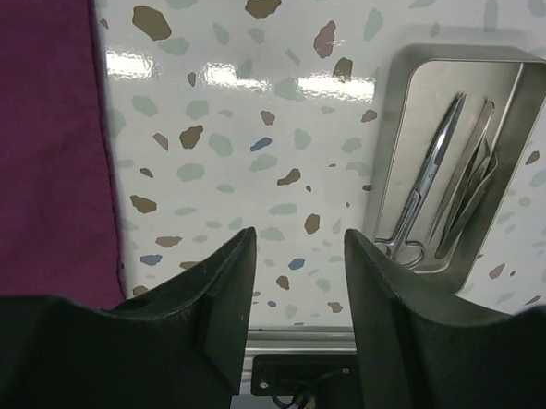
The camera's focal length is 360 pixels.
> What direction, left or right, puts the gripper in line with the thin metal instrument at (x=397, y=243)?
right
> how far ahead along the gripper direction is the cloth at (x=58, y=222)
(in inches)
3
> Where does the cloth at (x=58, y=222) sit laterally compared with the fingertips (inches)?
7 left
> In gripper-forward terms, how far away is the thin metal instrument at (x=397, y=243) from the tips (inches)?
3
